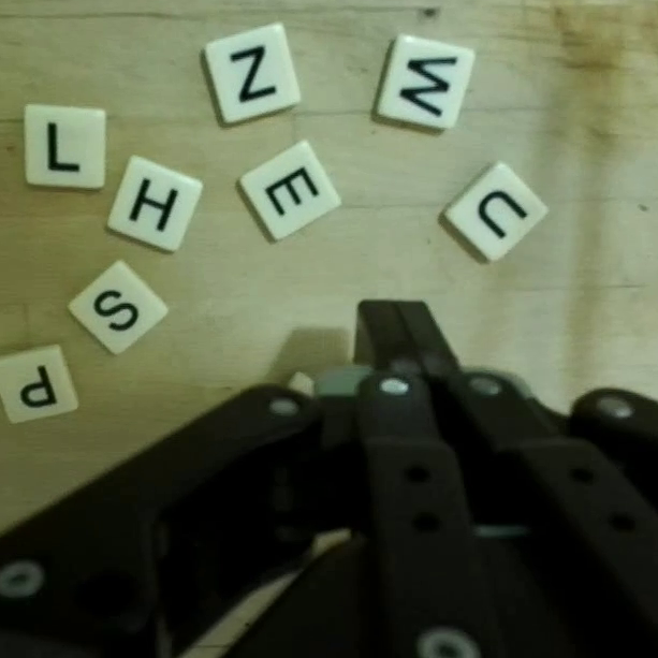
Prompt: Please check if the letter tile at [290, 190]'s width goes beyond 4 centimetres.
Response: no

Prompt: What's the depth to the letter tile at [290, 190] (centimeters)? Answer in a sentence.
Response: The depth of the letter tile at [290, 190] is 19.1 centimetres.

